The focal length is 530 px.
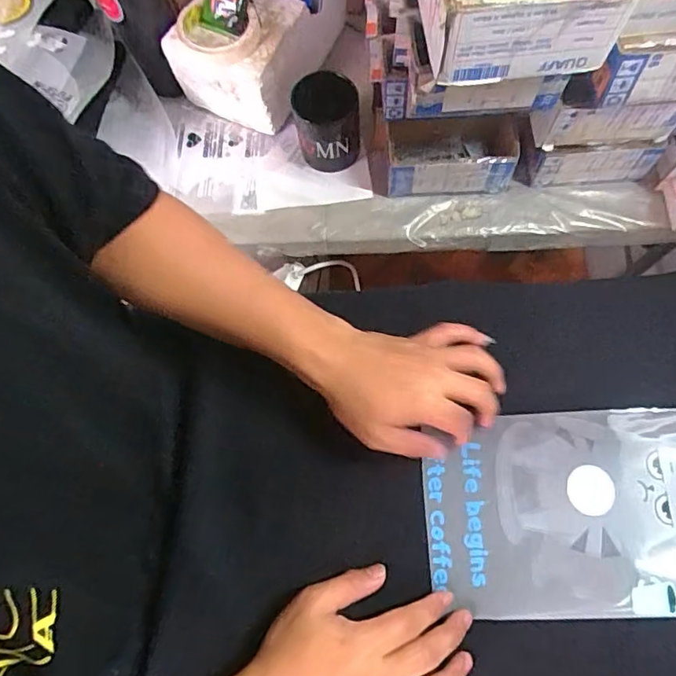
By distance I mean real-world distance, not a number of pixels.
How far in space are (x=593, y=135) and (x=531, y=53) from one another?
205 millimetres

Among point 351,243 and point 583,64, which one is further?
point 351,243

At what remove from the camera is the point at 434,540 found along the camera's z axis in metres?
0.439

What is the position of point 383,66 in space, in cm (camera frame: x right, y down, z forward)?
(5.5, -31.9, 59.6)

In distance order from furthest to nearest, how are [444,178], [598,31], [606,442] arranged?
1. [444,178]
2. [606,442]
3. [598,31]

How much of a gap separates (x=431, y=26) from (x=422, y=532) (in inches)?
16.68

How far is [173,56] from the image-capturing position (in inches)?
25.79

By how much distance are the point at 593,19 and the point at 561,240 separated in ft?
1.068

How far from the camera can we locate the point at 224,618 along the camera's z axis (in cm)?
44.5

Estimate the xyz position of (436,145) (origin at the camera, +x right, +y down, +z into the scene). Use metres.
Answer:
(0.128, -0.250, 0.658)

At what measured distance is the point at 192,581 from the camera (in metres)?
0.449

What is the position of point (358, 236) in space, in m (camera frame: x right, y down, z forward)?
(0.028, -0.130, 0.668)

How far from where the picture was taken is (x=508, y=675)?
410mm

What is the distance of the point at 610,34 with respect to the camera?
395 millimetres

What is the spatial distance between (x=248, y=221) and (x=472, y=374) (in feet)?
1.291

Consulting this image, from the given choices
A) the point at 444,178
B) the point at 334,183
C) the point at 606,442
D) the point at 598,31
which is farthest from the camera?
the point at 334,183

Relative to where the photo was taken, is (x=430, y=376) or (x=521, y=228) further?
(x=521, y=228)

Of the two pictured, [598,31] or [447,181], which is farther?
[447,181]

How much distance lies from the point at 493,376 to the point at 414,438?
85 millimetres

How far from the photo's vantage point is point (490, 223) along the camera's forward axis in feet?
2.131

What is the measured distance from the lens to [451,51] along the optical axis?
40.3 cm

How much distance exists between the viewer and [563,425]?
17.87 inches

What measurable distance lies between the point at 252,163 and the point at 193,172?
0.082m
